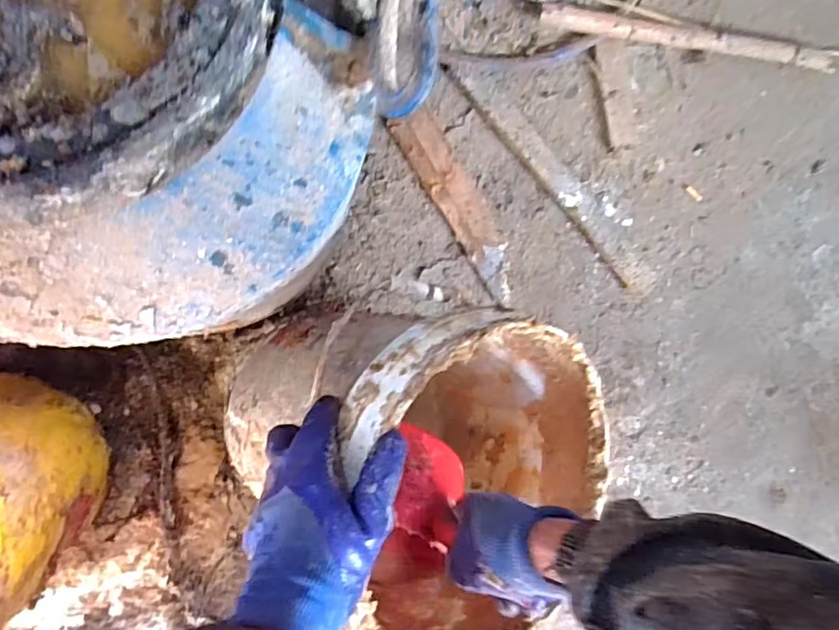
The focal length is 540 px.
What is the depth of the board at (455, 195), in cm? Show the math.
Edges: (396, 119), (509, 307)
True size ~ 33.6 cm
Size in pixels = sqrt((509 - 396)**2 + (307 - 119)**2) = 219 px
Distance from the camera = focal length * true size / size in pixels = 540 * 33.6 / 219 = 82.8 cm
